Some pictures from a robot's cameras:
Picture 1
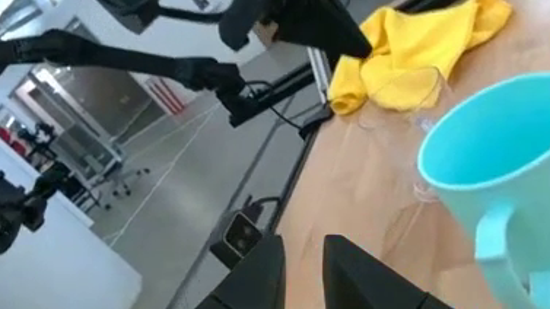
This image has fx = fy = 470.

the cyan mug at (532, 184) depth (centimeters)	21.2
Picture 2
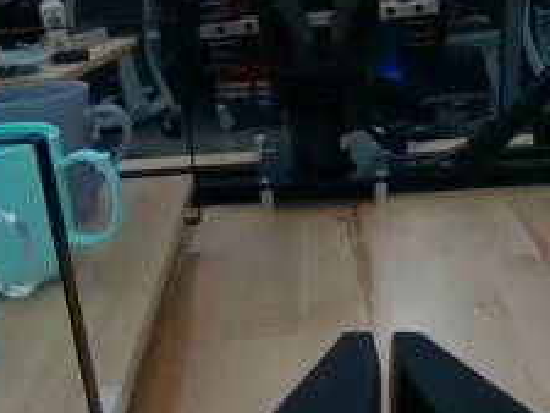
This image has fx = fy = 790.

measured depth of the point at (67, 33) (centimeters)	244.9
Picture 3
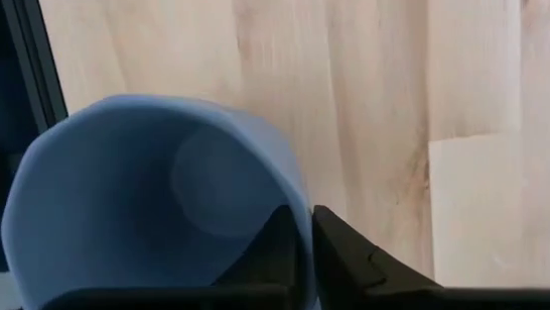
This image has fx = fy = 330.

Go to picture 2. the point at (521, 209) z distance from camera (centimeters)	67.6
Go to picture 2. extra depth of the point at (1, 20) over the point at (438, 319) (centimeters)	222.7
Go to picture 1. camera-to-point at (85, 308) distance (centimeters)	261.9
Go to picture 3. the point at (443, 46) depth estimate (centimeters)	16.4
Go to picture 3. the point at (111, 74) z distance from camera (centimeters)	17.9
